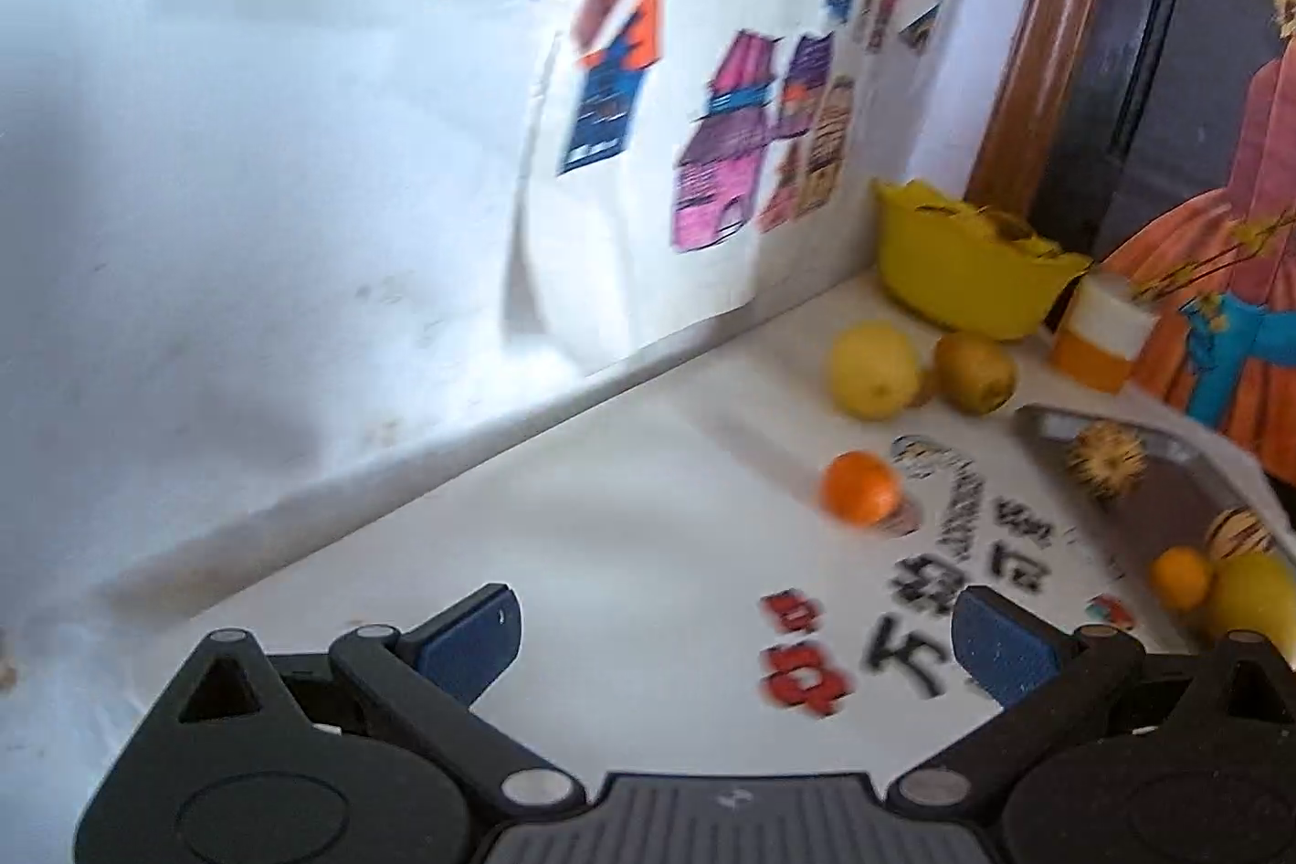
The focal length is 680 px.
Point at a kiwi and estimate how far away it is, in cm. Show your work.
Location: (975, 370)
Edges: (963, 413), (983, 338)
Apparent size = √((983 − 963)² + (413 − 338)²) = 78 px
Physical size ≈ 5.0 cm
Depth = focal length × physical size ÷ apparent size = 680 × 5.0 ÷ 78 = 43.6 cm
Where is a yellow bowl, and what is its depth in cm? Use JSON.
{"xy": [974, 274], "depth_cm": 51.1}
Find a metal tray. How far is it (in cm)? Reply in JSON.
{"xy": [1179, 493], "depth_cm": 41.5}
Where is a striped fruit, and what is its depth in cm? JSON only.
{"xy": [1238, 532], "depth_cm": 31.1}
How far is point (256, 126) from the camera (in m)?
0.110
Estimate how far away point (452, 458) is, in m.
0.230
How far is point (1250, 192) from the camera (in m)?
0.676
